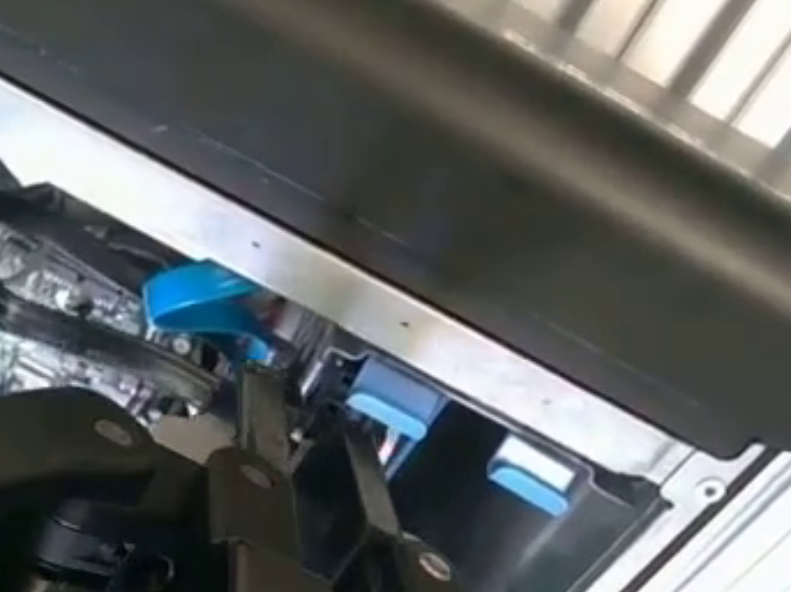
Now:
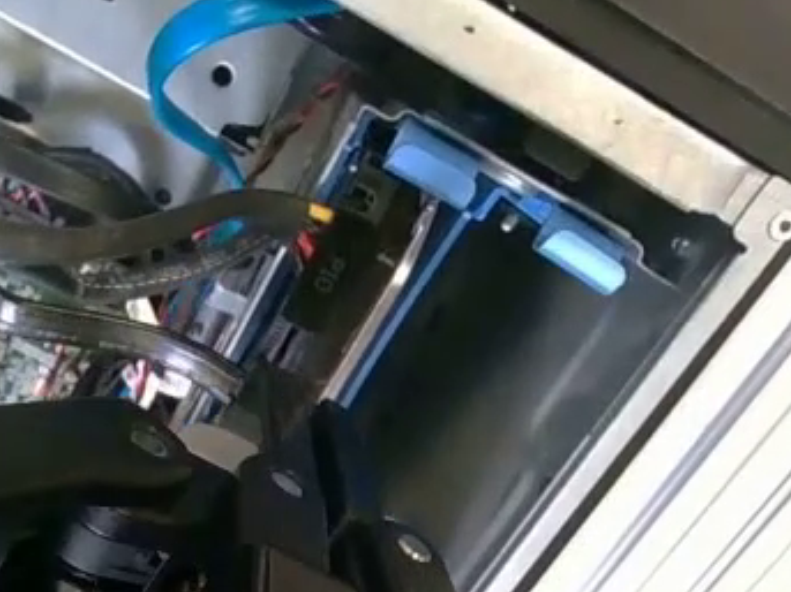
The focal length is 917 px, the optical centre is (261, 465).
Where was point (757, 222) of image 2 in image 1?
[683, 485]
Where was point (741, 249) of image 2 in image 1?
[668, 506]
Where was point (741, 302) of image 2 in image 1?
[670, 546]
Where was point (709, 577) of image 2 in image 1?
out of view
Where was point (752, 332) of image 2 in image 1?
out of view
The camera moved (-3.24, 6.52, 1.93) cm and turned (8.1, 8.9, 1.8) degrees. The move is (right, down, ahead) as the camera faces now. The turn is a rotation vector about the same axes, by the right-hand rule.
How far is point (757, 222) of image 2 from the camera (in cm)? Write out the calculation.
Match in image 1: (683, 485)
Lens distortion: small
Without the rotation = (683, 485) rotated by (-8.1, -8.9, -1.8) degrees = (527, 601)
Parallax in y = 601 − 222 = 379 px
Pixels from centre = 601 − 465 = 136 px
Depth = (focal length × move down − pixels from centre × move ahead) ÷ parallax = (917 × 6.52 − 136 × 1.93) ÷ 379 = (5978.84 − 262.48) ÷ 379 = 5716.36 ÷ 379 = 15.1 cm
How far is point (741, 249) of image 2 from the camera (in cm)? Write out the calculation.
Match in image 1: (668, 506)
Lens distortion: small
Without the rotation = (668, 506) rotated by (-8.1, -8.9, -1.8) degrees = (515, 622)
Parallax in y = 622 − 249 = 373 px
Pixels from centre = 622 − 465 = 157 px
Depth = (focal length × move down − pixels from centre × move ahead) ÷ parallax = (917 × 6.52 − 157 × 1.93) ÷ 373 = (5978.84 − 303.01) ÷ 373 = 5675.83 ÷ 373 = 15.2 cm
